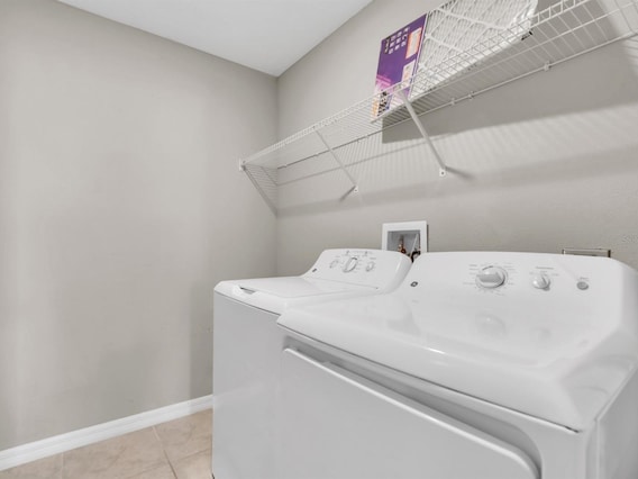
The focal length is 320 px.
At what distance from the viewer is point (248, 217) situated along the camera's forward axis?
241cm

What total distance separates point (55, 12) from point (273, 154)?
4.82 feet

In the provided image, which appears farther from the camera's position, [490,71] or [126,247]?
[126,247]

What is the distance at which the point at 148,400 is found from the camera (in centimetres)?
197

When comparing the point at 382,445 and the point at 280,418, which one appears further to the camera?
the point at 280,418

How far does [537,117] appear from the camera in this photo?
117 cm

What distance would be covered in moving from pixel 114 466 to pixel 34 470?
1.25 feet

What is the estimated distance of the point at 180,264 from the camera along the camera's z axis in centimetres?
210

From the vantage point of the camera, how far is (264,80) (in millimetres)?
2521

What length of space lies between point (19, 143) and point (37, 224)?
423 millimetres

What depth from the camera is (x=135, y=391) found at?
1927mm

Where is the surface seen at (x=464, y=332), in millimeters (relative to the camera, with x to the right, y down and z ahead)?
(290, 186, 660)

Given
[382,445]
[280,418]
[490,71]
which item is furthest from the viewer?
[490,71]

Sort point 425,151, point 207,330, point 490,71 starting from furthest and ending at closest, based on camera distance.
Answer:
point 207,330
point 425,151
point 490,71

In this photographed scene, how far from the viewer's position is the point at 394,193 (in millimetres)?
1649

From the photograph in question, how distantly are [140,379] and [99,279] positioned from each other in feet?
2.20

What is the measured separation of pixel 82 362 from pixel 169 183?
1.15 metres

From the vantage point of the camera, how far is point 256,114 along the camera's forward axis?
247 cm

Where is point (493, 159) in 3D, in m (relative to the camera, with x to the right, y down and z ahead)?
(0.67, -0.31, 1.28)

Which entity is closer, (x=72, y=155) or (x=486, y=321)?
(x=486, y=321)

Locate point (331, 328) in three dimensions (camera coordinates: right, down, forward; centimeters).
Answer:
(3, 21, 75)

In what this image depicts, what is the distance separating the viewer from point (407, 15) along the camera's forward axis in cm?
160

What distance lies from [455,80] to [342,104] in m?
0.82
